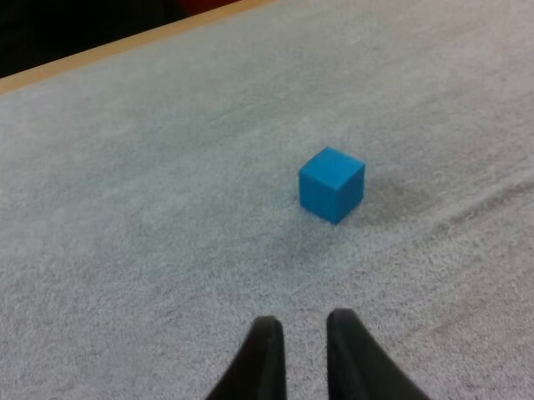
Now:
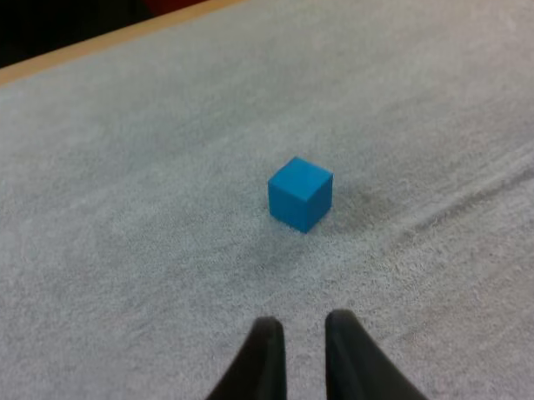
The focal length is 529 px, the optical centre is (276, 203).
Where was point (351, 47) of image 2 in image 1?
[386, 42]
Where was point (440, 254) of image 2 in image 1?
[476, 247]
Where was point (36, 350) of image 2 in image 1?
[64, 333]
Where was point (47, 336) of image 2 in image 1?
[75, 321]
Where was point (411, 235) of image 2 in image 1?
[446, 227]
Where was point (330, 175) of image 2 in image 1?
[363, 165]
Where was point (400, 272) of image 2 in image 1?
[434, 265]
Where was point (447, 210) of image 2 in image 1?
[485, 203]
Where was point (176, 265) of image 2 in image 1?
[205, 254]
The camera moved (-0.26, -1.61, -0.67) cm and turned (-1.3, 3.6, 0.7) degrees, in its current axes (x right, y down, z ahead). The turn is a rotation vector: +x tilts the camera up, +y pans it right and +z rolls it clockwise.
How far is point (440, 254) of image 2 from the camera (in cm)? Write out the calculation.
Match in image 1: (476, 247)
Lens distortion: small
Corrected for the turn = (476, 247) rotated by (1.3, -3.6, -0.7) degrees = (439, 232)
Parallax in y = 232 - 254 = -22 px
Pixels from centre = 232 - 203 = 29 px
Depth = (focal length * move down - pixels from centre * move ahead) / parallax = (529 * (-1.61) - 29 * (-0.67)) / (-22) = (-851.69 - (-19.43)) / (-22) = -832.26 / (-22) = 37.8 cm
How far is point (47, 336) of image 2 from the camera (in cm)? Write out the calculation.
Match in image 1: (75, 321)
Lens distortion: small
Corrected for the turn = (75, 321) rotated by (1.3, -3.6, -0.7) degrees = (39, 314)
Parallax in y = 314 - 336 = -22 px
Pixels from centre = 314 - 203 = 111 px
Depth = (focal length * move down - pixels from centre * move ahead) / parallax = (529 * (-1.61) - 111 * (-0.67)) / (-22) = (-851.69 - (-74.37)) / (-22) = -777.32 / (-22) = 35.3 cm
